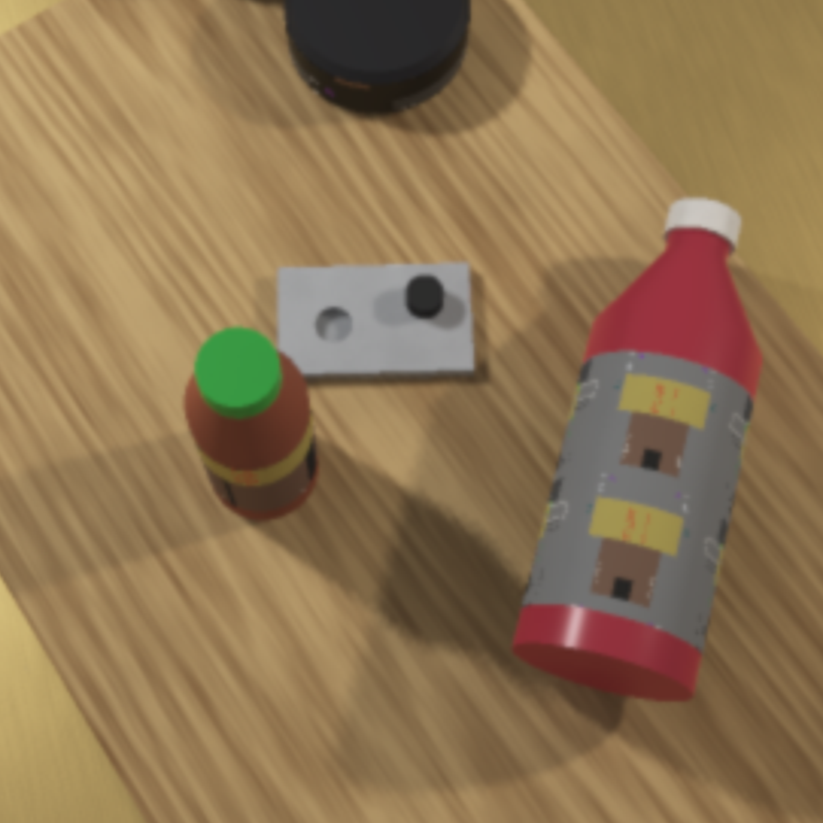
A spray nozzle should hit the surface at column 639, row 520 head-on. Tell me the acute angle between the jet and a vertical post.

2°

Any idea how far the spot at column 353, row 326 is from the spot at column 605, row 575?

166 mm

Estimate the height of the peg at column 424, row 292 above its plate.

11 mm

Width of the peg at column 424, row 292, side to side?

17 mm

